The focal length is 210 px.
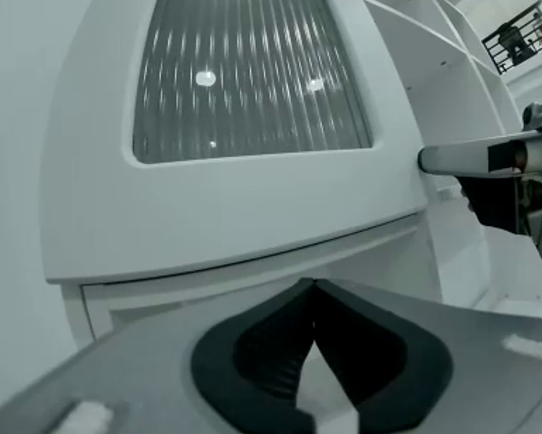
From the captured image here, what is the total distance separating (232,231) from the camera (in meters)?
0.119

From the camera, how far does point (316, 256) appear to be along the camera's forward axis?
14.3 cm

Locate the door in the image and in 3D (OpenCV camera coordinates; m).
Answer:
(249,61), at (-0.021, -0.117, 0.138)

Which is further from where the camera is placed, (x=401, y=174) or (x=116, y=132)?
(x=401, y=174)

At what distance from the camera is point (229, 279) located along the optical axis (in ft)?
0.431

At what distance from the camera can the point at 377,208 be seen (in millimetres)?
142

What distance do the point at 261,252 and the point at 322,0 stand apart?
264mm

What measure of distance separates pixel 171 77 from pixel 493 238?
101.0cm

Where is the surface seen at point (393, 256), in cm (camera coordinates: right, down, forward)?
(13.7, 5.0, 22.1)

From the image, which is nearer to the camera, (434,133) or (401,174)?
(401,174)

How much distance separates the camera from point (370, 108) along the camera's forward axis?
0.152 m

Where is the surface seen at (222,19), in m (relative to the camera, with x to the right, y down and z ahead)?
(-0.048, -0.160, 0.132)

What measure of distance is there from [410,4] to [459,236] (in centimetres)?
77.0

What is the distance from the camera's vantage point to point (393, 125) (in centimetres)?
15.3

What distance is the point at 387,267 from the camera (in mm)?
233

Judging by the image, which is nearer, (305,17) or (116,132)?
(116,132)

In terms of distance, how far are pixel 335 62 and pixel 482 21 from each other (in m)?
6.083

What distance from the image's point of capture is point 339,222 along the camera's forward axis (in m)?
0.134
